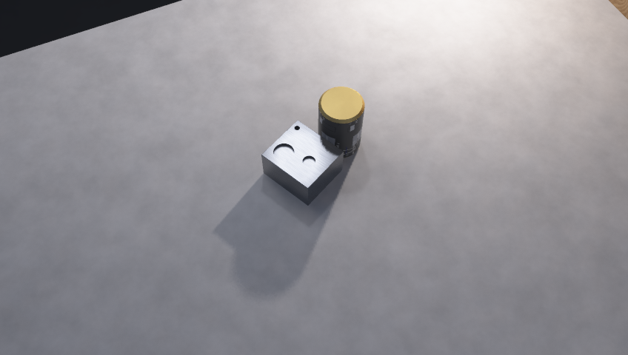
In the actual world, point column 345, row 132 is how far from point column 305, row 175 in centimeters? 9.6
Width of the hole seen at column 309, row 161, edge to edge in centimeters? 2.1
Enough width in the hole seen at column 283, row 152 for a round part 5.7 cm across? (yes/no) no
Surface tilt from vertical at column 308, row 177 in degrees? 90
